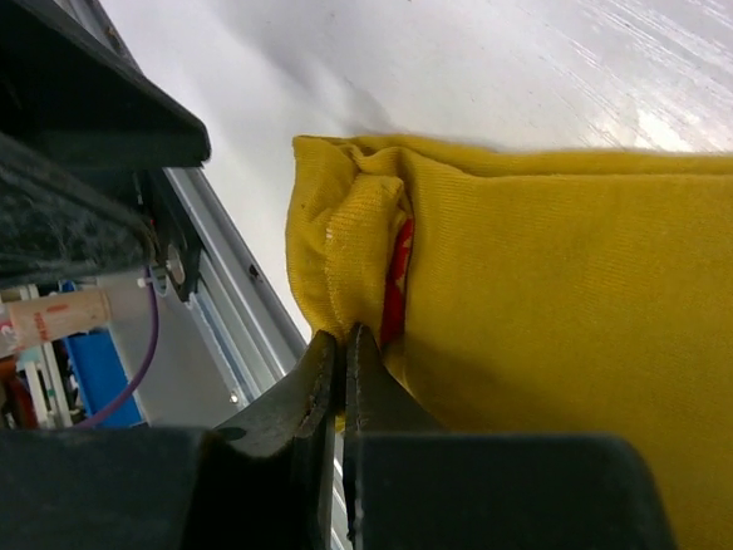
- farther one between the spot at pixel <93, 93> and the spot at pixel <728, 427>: the spot at pixel <93, 93>
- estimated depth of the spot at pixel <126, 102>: 14.6 cm
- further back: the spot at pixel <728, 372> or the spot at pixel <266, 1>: the spot at pixel <266, 1>
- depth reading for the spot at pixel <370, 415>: 8.3 cm
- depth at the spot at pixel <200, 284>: 35.1 cm
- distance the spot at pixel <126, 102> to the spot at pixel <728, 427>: 16.8 cm
